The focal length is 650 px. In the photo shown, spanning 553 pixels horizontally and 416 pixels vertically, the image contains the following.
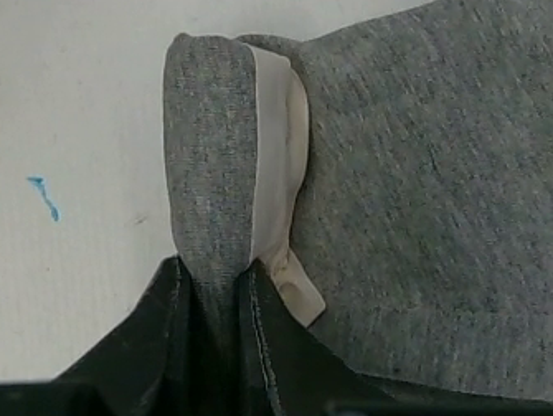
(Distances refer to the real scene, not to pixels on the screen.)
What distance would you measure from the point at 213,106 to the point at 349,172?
0.111 feet

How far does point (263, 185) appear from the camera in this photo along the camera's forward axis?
13.5cm

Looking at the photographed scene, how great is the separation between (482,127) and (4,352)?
14.0cm

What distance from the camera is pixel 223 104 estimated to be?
134 mm

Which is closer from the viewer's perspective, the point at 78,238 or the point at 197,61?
the point at 197,61

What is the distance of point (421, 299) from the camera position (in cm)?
14.1

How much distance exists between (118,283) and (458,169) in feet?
0.298

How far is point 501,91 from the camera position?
136mm

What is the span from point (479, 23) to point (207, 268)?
76mm

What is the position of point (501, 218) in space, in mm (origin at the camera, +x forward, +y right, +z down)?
(134, 45, 2)

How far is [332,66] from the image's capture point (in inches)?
5.87

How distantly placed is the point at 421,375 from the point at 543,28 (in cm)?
7.5

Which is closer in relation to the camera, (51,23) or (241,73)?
(241,73)

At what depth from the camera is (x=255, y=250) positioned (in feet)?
0.438

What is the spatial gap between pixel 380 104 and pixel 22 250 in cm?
10.9

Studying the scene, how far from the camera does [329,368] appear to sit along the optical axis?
0.091 metres

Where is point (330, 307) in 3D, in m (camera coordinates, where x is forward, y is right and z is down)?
(0.147, 0.012, 0.022)

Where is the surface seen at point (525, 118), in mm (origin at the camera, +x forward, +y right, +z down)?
(134, 50, -18)

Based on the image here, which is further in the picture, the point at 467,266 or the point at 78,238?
the point at 78,238

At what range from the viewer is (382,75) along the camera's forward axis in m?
0.144

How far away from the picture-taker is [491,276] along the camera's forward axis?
13.5 cm
